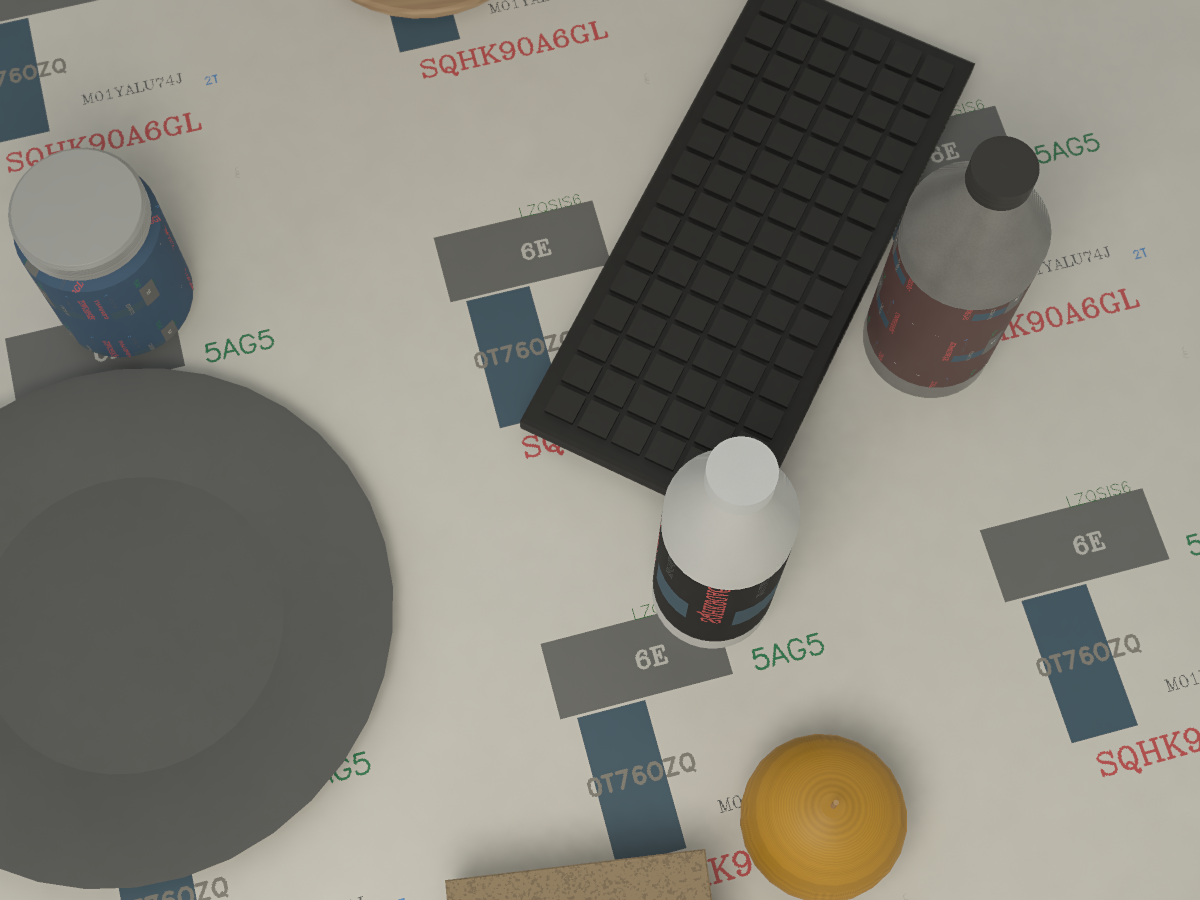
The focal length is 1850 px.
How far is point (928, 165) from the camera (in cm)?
101.5
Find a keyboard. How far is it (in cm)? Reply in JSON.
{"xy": [750, 242], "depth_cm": 98.3}
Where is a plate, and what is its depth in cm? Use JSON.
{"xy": [175, 624], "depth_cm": 91.9}
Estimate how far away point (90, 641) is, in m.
0.916
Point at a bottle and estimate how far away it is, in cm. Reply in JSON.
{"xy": [958, 270], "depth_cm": 83.8}
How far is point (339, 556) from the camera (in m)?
0.924
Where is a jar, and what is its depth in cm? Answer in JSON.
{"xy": [100, 252], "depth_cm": 87.3}
